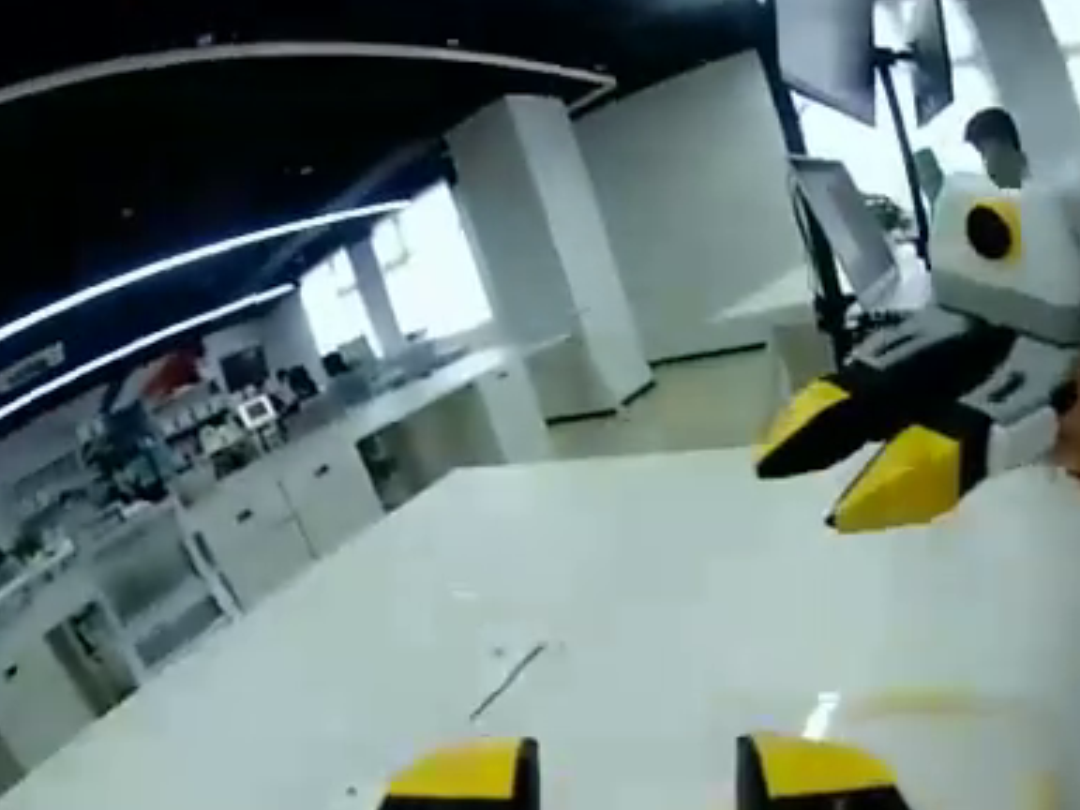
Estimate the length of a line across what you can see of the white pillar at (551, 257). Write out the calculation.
Physical span: about 102.1 cm
Edge pixels: (485, 279), (606, 239)
Span in the image = sqrt((606 - 485)^2 + (279 - 239)^2) = 127 px
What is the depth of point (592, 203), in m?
4.524
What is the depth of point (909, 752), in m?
0.307
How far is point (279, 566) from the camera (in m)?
1.999
